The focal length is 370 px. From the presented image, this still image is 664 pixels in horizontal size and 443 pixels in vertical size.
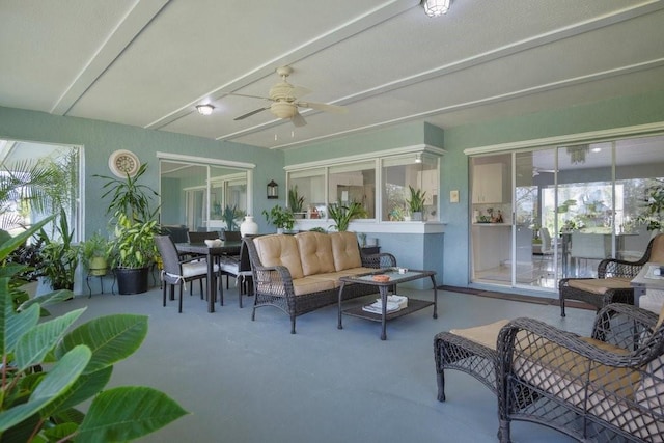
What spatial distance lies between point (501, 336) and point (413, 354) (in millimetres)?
1332

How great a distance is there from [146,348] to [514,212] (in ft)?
16.9

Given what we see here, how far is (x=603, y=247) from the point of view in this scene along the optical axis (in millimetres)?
4957

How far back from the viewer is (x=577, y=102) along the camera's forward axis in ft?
15.3

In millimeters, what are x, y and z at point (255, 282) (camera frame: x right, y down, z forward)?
(-819, 657, 3961)

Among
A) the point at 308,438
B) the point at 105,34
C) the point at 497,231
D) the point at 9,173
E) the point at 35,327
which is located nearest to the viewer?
the point at 35,327

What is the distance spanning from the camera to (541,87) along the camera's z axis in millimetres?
4109

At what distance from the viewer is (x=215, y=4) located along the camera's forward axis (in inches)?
103

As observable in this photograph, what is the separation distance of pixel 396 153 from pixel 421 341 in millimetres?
3544

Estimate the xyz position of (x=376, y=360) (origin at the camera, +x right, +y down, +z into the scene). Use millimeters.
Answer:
(338, 1066, 2828)

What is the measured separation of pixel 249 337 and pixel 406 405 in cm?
170

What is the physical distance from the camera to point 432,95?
14.6ft

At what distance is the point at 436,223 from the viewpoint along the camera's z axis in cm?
588

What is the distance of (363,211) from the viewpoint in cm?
661

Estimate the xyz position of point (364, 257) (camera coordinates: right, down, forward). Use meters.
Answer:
(0.45, 0.49, 5.02)

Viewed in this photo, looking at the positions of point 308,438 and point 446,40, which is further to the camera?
point 446,40

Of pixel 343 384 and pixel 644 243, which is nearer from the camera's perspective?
pixel 343 384

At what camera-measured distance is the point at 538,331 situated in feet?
5.25

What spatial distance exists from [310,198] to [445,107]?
3.53 m

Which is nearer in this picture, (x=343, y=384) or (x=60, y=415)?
(x=60, y=415)

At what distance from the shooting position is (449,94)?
4418 mm

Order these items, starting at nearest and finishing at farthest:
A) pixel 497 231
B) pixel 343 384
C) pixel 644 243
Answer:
pixel 343 384, pixel 644 243, pixel 497 231

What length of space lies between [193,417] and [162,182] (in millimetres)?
5270
